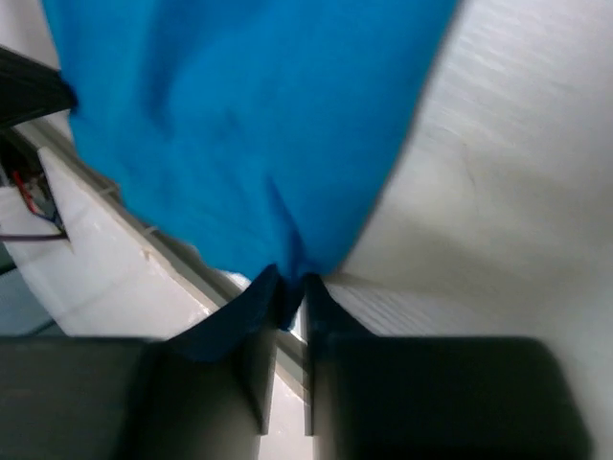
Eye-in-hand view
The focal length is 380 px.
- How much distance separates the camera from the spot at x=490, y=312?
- Looks like 11.1 centimeters.
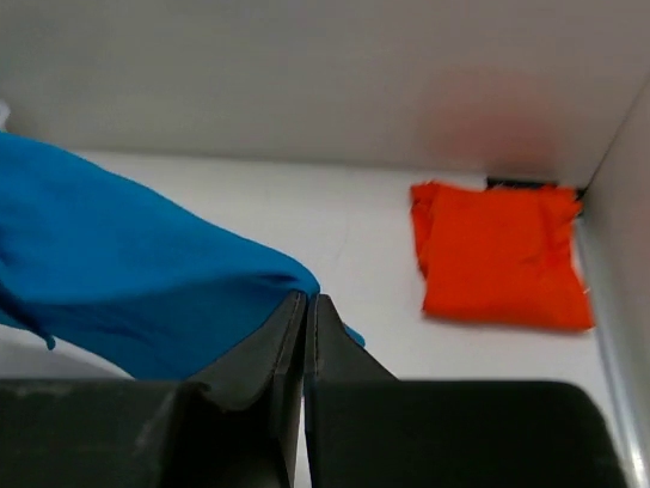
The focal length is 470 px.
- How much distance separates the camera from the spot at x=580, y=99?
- Looks like 61.4 centimeters.
